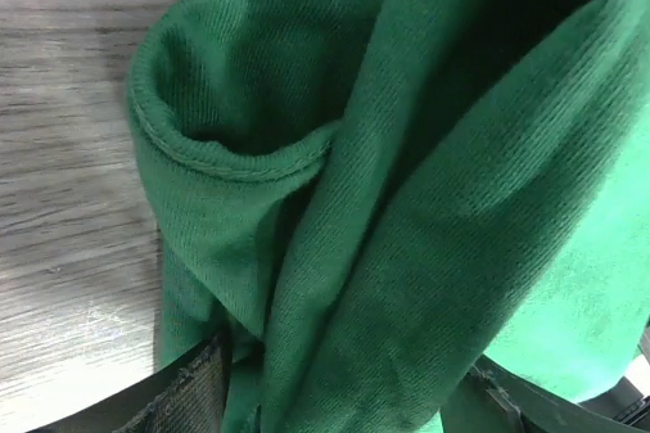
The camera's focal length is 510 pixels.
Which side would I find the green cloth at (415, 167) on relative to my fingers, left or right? Right, I think.
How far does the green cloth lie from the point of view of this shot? The depth is 9.5 cm.
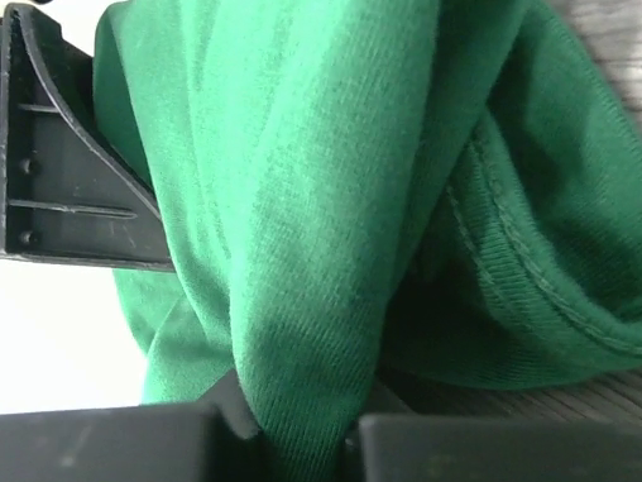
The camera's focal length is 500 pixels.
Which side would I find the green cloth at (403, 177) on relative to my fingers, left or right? Right, I think.
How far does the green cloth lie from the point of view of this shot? The depth is 9.2 cm.
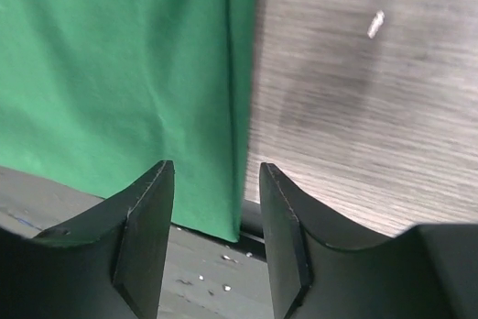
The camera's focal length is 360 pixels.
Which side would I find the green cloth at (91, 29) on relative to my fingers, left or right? Left, I think.
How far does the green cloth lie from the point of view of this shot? The depth is 15.9 cm.
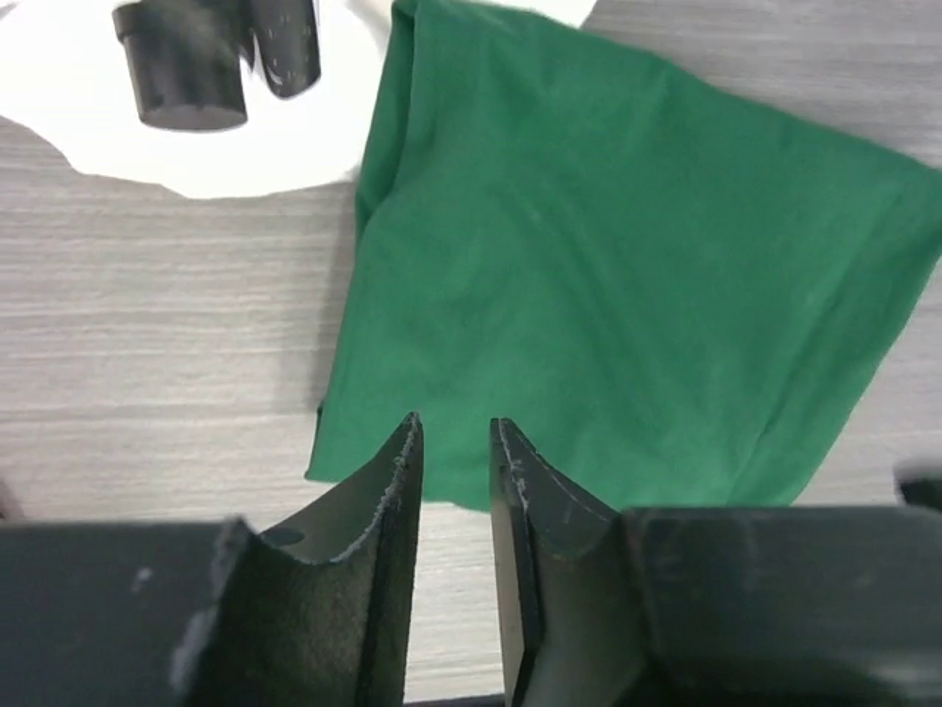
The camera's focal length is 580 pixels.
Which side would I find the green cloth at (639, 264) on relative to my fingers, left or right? Right, I think.
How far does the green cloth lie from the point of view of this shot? The depth is 25.2 cm.
